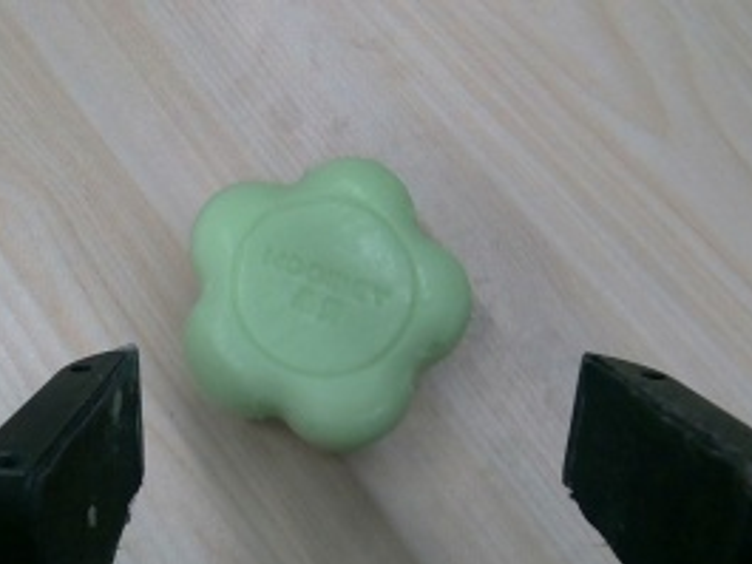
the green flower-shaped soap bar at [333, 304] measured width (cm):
5.7
